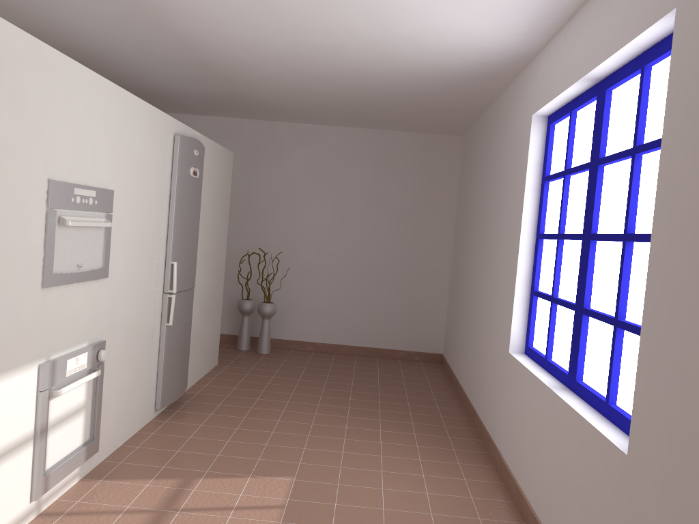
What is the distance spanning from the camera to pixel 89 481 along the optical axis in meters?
3.03

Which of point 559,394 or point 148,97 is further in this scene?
point 148,97

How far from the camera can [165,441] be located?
367 cm

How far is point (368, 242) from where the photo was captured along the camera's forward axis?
6673 mm

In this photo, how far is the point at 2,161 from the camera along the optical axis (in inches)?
86.4

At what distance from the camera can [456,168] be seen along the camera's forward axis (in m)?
6.60

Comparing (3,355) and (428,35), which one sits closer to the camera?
(3,355)

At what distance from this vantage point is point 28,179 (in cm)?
237

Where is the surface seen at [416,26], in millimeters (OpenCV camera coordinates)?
(361, -1279, 3284)

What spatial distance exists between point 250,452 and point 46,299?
158 centimetres

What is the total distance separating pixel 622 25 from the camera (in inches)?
91.2

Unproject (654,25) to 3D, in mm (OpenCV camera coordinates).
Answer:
(1037, -803, 2055)

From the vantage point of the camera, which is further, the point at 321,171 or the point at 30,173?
the point at 321,171

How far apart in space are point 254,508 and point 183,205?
2.10m

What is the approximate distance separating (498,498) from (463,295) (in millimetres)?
2588

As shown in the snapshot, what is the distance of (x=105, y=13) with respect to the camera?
3519 mm

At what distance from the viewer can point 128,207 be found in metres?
3.35

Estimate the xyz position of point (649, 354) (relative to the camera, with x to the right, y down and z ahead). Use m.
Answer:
(0.93, 0.29, 1.87)

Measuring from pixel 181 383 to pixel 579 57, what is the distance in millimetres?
3332

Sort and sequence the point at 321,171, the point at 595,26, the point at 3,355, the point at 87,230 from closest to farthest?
the point at 3,355
the point at 595,26
the point at 87,230
the point at 321,171

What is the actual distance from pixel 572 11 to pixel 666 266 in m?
1.64

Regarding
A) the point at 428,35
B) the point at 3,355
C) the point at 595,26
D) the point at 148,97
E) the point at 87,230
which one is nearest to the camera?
the point at 3,355

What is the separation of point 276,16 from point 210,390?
291 cm
